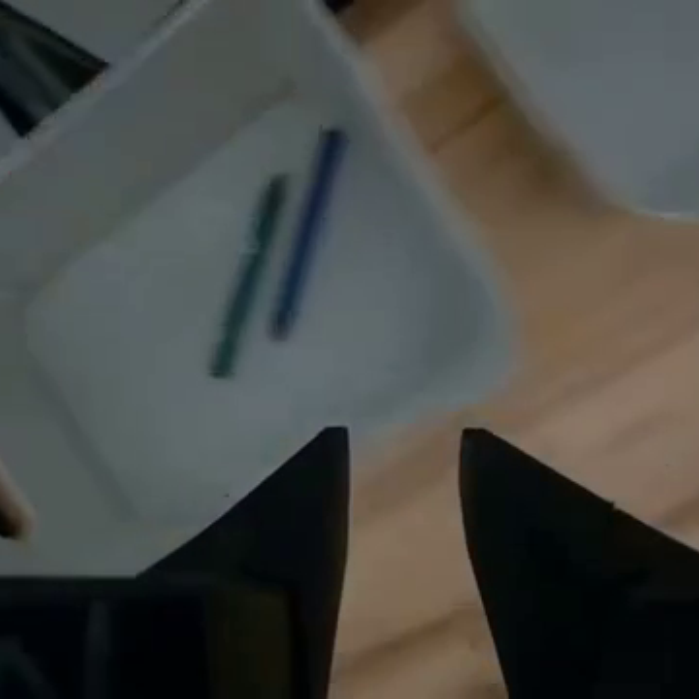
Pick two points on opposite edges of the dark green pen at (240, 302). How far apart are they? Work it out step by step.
Actual size ≈ 8.9 cm
Edge pixels: (218, 378), (279, 175)
Apparent size = sqrt((279 - 218)^2 + (378 - 175)^2) = 212 px
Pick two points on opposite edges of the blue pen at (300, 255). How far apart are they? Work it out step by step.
Actual size ≈ 8.7 cm
Edge pixels: (277, 338), (336, 131)
Apparent size = sqrt((336 - 277)^2 + (338 - 131)^2) = 215 px
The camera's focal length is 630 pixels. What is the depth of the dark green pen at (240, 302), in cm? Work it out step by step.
Distance = focal length * actual size / apparent size = 630 * 8.9 / 212 = 26.4 cm
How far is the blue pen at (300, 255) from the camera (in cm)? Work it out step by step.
Distance = focal length * actual size / apparent size = 630 * 8.7 / 215 = 25.5 cm
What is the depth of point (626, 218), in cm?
24.0
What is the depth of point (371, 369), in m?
0.262
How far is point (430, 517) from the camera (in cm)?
26.8
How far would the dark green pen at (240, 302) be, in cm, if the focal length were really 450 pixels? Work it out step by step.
Distance = focal length * actual size / apparent size = 450 * 8.9 / 212 = 18.9 cm
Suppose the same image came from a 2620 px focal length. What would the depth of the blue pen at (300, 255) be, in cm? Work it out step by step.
Distance = focal length * actual size / apparent size = 2620 * 8.7 / 215 = 106.0 cm
